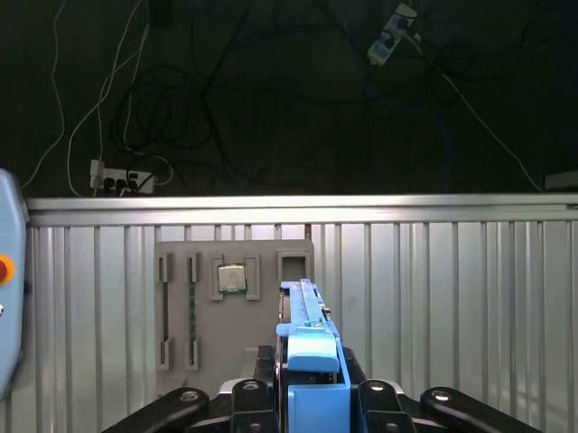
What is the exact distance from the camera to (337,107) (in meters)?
1.301

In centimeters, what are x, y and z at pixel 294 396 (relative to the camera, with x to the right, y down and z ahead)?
(0.2, 5.8, 11.7)

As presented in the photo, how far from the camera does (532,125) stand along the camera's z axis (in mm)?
1324

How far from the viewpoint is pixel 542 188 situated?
132.8 centimetres

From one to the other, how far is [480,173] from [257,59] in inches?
36.25

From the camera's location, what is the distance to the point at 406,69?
1302mm

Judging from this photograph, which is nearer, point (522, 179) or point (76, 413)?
point (76, 413)

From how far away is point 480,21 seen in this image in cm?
130.3

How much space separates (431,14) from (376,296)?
4.100 ft

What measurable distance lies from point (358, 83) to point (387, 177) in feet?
1.178

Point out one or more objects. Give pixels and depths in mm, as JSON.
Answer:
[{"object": "disk", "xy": [304, 316], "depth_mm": 170}, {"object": "grey parts fixture", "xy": [233, 308], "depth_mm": 463}]

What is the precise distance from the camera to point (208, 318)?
1.518ft

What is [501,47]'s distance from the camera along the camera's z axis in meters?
1.309

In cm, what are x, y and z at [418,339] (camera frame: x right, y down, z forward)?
(17.4, 15.9, 47.7)

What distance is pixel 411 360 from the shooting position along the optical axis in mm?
477

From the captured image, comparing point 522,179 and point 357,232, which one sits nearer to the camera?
point 357,232

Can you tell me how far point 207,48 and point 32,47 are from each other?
64.3cm
